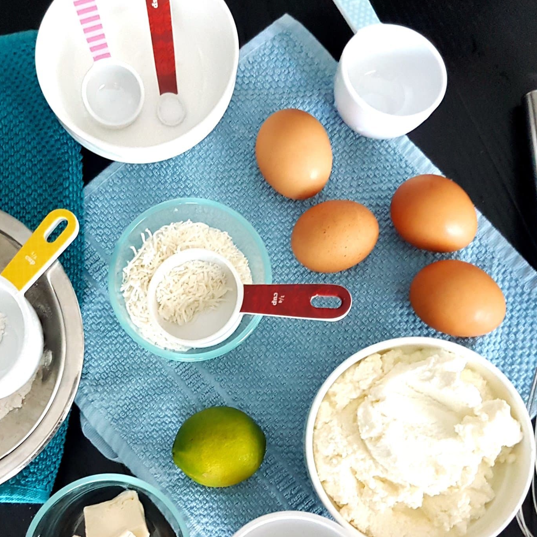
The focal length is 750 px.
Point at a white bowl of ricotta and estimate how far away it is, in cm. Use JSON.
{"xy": [421, 447], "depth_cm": 43.4}
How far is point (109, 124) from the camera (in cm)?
49.8
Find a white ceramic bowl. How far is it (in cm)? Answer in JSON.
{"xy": [504, 477], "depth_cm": 45.2}
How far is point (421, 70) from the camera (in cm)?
49.7
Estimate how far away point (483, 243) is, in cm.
49.4
